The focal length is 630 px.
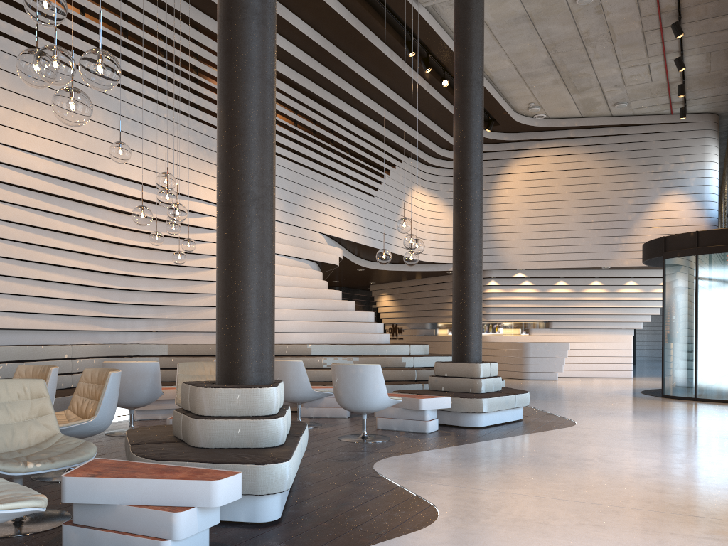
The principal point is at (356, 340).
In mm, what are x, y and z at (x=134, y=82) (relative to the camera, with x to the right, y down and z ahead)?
(-2662, -3102, 7515)

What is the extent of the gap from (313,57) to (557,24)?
4021mm

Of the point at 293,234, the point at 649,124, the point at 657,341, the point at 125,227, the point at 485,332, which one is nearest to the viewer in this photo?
the point at 125,227

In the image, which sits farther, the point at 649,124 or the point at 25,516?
the point at 649,124

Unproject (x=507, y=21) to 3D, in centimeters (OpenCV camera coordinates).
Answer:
(244, -517, 1016)

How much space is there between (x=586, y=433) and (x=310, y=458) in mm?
3184

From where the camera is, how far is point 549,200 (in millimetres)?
15096

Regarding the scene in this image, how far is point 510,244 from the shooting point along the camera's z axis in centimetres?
1535

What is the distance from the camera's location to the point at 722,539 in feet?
10.3

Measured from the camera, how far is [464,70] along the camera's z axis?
25.5ft

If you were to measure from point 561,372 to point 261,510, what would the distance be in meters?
14.2

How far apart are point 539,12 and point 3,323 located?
8.89 metres

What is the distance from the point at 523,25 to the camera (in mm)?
10271

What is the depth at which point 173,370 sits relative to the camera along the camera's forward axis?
28.7 feet

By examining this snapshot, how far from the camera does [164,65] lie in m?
8.04

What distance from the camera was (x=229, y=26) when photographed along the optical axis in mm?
3890

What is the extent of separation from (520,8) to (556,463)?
25.5 ft

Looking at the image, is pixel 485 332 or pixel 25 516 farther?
pixel 485 332

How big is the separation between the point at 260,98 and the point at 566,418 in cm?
576

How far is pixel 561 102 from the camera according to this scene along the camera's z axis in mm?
13632

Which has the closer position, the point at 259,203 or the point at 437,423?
the point at 259,203

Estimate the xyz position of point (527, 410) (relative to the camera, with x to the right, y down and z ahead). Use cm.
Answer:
(240, 98, 883)

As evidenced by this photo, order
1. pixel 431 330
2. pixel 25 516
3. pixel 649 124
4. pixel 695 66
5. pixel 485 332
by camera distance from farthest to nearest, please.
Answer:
pixel 431 330 > pixel 485 332 > pixel 649 124 > pixel 695 66 > pixel 25 516
